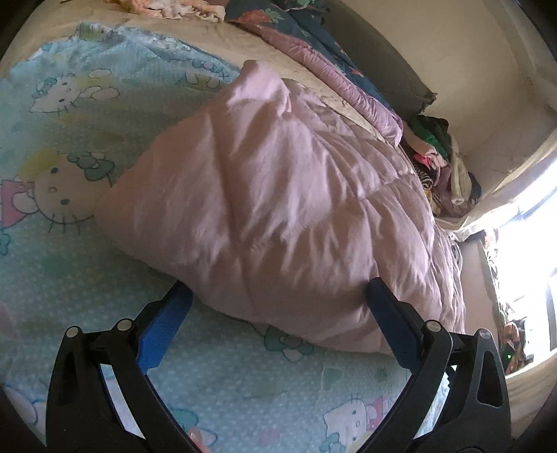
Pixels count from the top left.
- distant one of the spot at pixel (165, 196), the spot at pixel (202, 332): the spot at pixel (202, 332)
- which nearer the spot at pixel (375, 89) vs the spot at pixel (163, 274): the spot at pixel (163, 274)
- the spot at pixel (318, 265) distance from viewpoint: 91 mm
